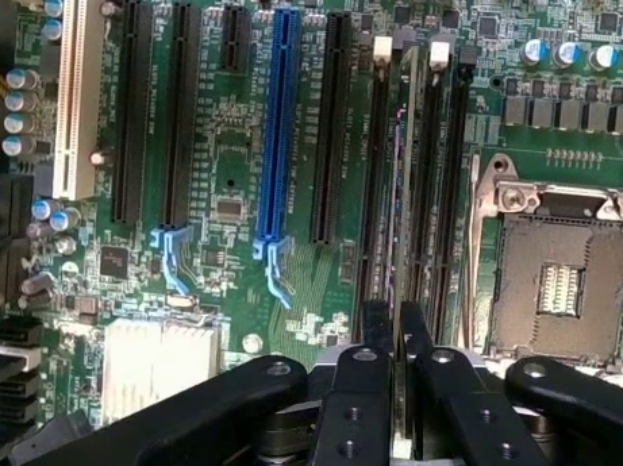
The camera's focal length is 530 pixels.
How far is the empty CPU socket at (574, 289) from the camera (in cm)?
20.5
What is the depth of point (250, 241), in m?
0.217
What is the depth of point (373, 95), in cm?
20.8
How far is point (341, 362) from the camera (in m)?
0.108
